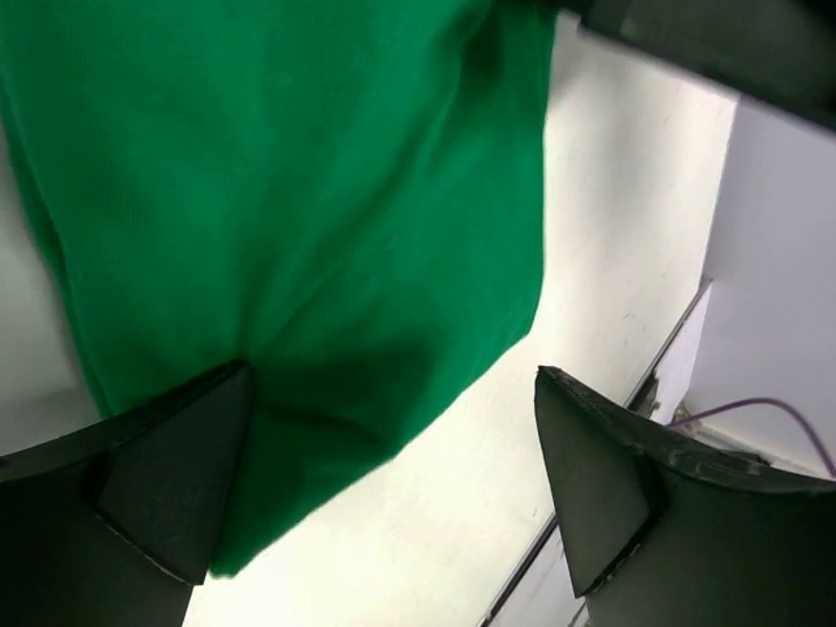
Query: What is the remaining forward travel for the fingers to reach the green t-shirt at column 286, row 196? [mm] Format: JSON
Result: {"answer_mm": 25}
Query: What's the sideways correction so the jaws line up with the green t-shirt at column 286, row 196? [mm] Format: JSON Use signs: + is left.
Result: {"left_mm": 26}
